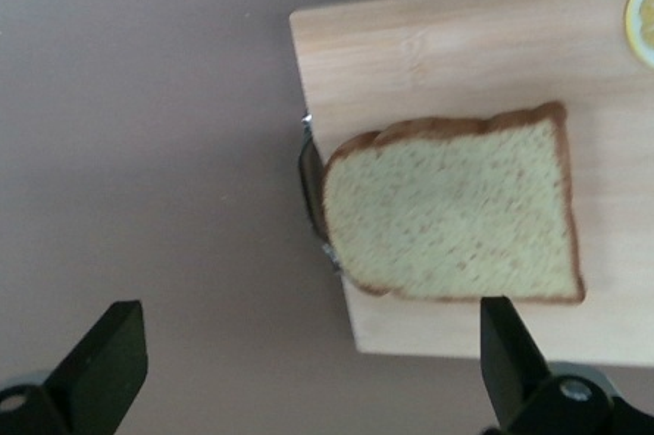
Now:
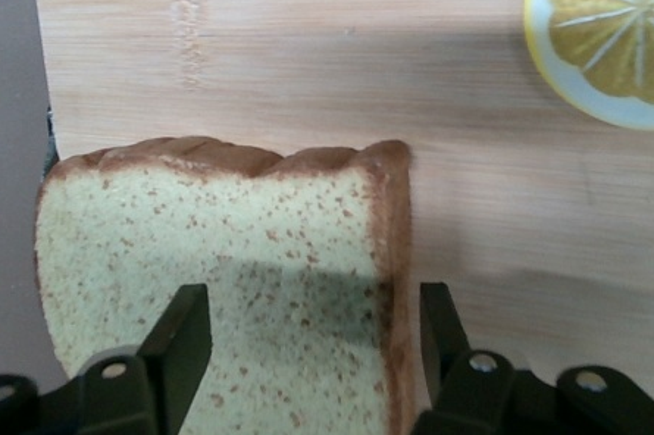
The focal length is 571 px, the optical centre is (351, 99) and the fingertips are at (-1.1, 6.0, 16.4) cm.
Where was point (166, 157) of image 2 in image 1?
[422, 132]
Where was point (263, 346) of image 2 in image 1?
[491, 228]
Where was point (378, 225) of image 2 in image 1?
[560, 148]
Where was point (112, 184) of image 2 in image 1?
[383, 154]
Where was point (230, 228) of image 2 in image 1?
[467, 166]
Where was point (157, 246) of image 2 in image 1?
[417, 185]
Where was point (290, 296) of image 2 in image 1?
[508, 196]
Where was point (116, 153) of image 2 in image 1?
[385, 135]
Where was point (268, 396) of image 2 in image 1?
[495, 256]
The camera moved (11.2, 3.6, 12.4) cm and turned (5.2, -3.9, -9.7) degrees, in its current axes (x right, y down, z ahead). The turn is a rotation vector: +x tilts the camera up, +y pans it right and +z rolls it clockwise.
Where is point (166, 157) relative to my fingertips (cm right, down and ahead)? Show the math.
Same point in image 1: (422, 132)
Lens distortion: small
Corrected for the turn = (422, 132) rotated by (-5.2, 3.9, 9.7) degrees = (451, 200)
Shift in x = 451 - 166 = 285 px
Pixels from centre = 451 - 351 = 100 px
Depth = (focal length * move right - pixels from centre * move ahead) / shift = (571 * 11.2 - 100 * 12.4) / 285 = (6395.2 - 1240) / 285 = 5155.2 / 285 = 18.1 cm
Right of the camera = (x - centre x) * depth / focal length = (166 - 351) * 18.1 / 571 = -5.9 cm
Down from the camera = (y - centre y) * depth / focal length = (157 - 99) * 18.1 / 571 = 1.8 cm
Offset = (right, down, depth) - fingertips = (-5.9, 1.8, 18.1) - (-1.1, 6.0, 16.4) = (-4.8, -4.2, 1.7) cm
Would the fingertips close on that exact spot? no
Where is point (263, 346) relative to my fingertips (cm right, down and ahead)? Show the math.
Same point in image 1: (491, 228)
Lens distortion: small
Corrected for the turn = (491, 228) rotated by (-5.2, 3.9, 9.7) degrees = (508, 313)
Shift in x = 508 - 263 = 245 px
Pixels from centre = 508 - 351 = 157 px
Depth = (focal length * move right - pixels from centre * move ahead) / shift = (571 * 11.2 - 157 * 12.4) / 245 = (6395.2 - 1946.8) / 245 = 4448.4 / 245 = 18.2 cm
Right of the camera = (x - centre x) * depth / focal length = (263 - 351) * 18.2 / 571 = -2.8 cm
Down from the camera = (y - centre y) * depth / focal length = (346 - 99) * 18.2 / 571 = 7.9 cm
Offset = (right, down, depth) - fingertips = (-2.8, 7.9, 18.2) - (-1.1, 6.0, 16.4) = (-1.7, 1.9, 1.8) cm
Would the fingertips close on that exact spot? no
